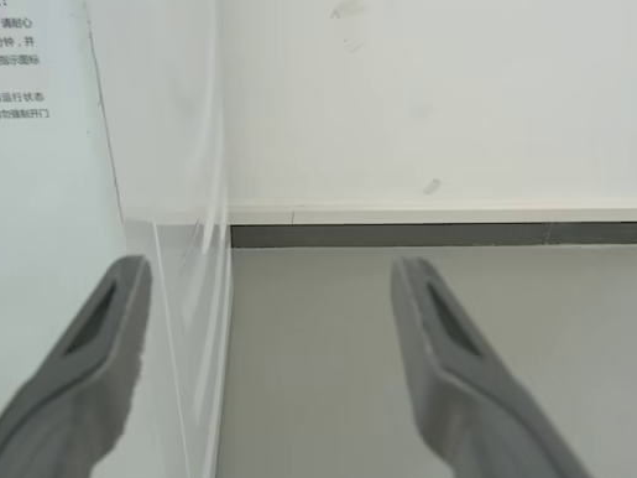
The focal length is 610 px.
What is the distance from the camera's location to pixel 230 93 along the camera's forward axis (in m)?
0.86

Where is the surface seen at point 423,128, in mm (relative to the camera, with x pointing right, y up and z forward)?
(149, 160, 899)

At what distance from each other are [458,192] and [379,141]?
0.15 meters

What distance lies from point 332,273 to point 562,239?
37.3 cm

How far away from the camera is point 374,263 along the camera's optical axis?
0.97m

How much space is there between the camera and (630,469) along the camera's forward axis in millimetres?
668

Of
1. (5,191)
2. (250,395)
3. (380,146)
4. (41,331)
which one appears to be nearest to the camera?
(5,191)

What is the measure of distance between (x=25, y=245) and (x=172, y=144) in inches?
5.92

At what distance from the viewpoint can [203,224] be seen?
0.54 metres

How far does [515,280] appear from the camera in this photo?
36.92 inches

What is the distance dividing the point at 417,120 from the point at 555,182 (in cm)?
23.7

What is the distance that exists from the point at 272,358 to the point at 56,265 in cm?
55.0

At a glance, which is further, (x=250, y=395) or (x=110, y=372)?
(x=250, y=395)

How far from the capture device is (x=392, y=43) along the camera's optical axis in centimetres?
83.5

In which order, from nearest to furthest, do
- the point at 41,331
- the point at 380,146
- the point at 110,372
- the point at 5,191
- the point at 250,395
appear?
1. the point at 110,372
2. the point at 5,191
3. the point at 41,331
4. the point at 250,395
5. the point at 380,146

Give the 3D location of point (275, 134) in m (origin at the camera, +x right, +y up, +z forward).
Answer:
(-0.065, 0.155, 0.901)

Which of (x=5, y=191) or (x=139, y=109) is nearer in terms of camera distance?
(x=5, y=191)

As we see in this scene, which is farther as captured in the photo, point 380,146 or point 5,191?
point 380,146

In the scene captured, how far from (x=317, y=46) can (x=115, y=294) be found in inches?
30.90

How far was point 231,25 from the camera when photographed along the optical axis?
0.81 meters

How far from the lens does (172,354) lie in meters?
0.37

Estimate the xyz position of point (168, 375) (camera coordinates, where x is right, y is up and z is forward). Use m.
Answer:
(-0.087, -0.079, 0.348)

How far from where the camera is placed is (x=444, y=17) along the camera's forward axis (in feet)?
2.69
